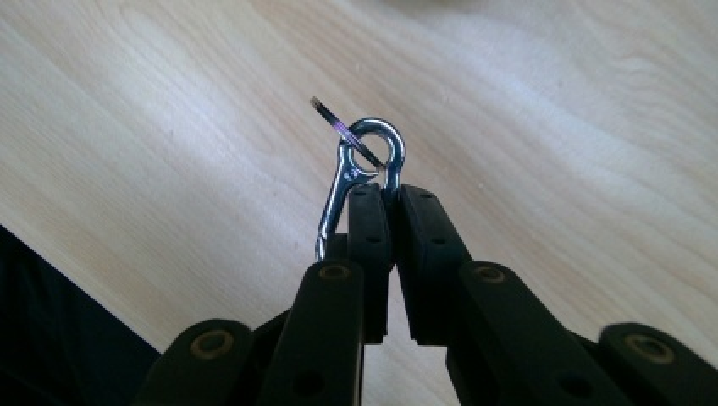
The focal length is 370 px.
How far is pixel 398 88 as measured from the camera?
0.185 meters

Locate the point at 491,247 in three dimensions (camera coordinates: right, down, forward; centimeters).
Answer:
(7.2, 2.4, 19.8)

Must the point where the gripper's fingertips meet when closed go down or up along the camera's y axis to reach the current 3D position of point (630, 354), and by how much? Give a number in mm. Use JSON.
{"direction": "down", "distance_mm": 16}

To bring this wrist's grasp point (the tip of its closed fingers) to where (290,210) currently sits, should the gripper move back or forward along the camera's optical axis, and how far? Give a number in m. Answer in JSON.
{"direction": "forward", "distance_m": 0.086}

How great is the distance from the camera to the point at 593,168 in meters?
0.189

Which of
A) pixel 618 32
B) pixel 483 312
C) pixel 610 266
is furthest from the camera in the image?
pixel 610 266

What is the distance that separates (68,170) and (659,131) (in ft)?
1.020

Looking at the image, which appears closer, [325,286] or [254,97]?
[325,286]

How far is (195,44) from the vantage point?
18.5 centimetres

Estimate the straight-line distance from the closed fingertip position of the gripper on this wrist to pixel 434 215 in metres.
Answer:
0.024

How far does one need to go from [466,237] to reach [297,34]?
136 millimetres

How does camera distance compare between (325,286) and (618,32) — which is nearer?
(325,286)

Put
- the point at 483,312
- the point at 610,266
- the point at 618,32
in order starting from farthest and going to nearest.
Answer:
the point at 610,266 → the point at 618,32 → the point at 483,312

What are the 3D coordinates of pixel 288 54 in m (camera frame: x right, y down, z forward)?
(-0.035, -0.074, 0.184)

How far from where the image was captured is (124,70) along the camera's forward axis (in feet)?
0.618

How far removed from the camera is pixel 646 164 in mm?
188

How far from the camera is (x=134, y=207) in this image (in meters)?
0.201

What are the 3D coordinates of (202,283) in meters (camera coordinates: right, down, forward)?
(-0.088, 0.046, 0.207)

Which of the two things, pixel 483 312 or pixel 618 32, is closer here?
pixel 483 312

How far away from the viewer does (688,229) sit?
0.634 feet

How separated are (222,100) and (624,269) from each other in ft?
0.762

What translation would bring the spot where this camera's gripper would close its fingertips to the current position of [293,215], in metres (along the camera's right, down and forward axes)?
(-0.044, 0.000, 0.086)

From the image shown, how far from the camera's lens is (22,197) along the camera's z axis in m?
0.202

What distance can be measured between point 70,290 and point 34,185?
6.4 centimetres

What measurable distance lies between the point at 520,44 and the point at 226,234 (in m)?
0.181

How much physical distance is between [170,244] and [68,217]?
59 millimetres

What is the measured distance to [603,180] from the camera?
0.190 meters
